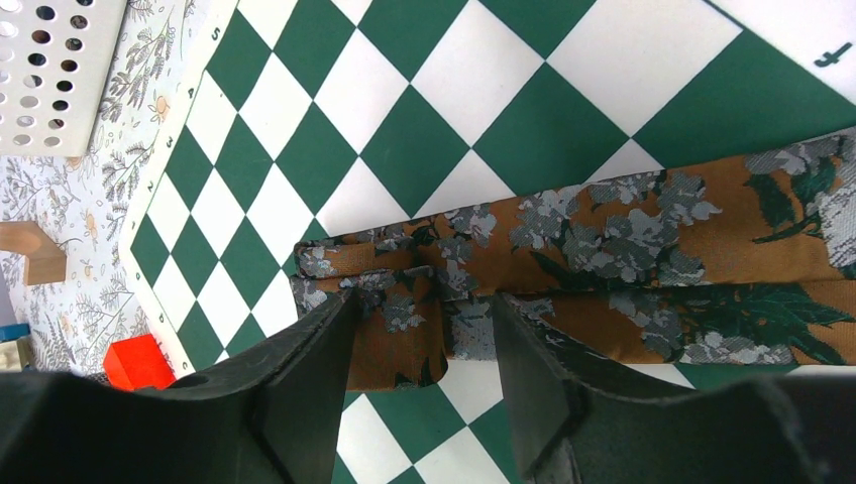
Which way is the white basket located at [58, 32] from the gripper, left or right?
left

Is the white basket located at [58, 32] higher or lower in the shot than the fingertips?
higher

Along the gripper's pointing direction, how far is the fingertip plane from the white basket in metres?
0.179

